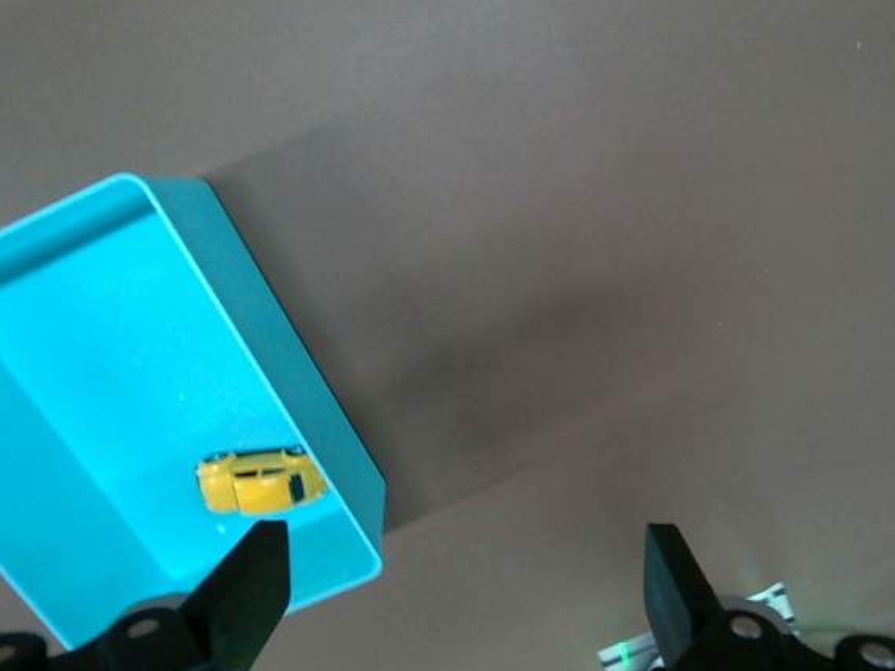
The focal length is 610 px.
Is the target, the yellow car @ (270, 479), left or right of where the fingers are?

Left

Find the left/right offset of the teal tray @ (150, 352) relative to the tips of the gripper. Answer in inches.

Left by 10.8 in

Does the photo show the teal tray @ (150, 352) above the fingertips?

Yes

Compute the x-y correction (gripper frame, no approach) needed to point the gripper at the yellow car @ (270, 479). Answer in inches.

Left by 7.0 in, then down by 4.1 in

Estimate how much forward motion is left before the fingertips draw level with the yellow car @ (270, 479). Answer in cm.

31.1 cm

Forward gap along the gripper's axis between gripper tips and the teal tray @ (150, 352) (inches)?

12.6 in

